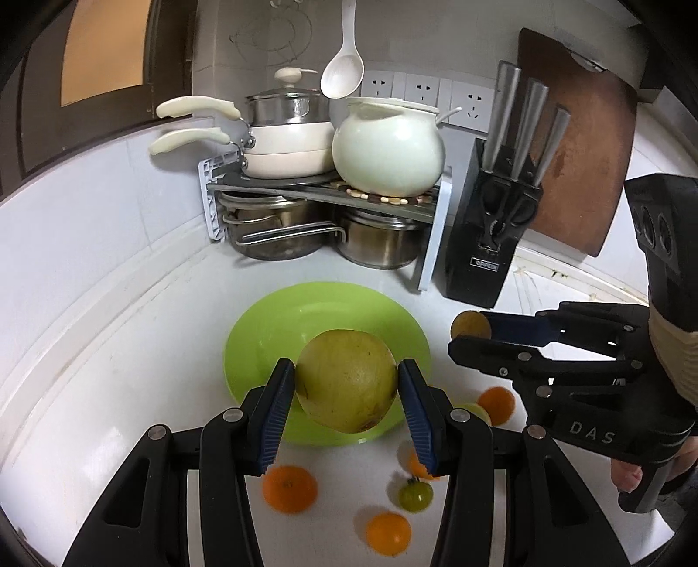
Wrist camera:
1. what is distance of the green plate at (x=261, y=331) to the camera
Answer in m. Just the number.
0.300
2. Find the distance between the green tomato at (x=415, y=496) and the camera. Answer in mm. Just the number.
158
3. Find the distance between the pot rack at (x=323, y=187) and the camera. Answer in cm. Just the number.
36.3
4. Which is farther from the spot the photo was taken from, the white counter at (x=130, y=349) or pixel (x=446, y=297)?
pixel (x=446, y=297)
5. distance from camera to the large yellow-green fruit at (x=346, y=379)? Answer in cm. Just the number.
10.3
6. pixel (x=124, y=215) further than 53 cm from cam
Nope.
